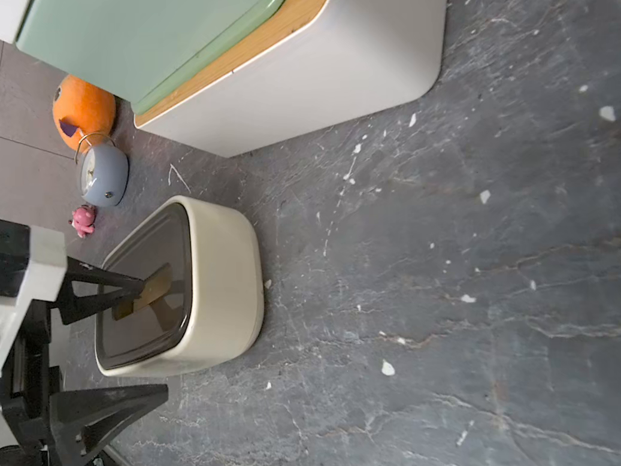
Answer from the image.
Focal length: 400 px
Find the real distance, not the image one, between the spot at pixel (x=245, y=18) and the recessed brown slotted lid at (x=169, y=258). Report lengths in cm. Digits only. 16.0
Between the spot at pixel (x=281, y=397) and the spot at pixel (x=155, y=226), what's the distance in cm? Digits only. 15.9
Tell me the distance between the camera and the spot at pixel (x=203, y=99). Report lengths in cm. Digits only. 25.3
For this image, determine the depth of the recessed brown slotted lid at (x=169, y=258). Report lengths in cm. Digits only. 28.8
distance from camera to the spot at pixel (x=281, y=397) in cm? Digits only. 28.6
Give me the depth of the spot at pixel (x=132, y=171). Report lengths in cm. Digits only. 54.2
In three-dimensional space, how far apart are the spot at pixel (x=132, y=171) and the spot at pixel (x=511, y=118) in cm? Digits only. 47.3
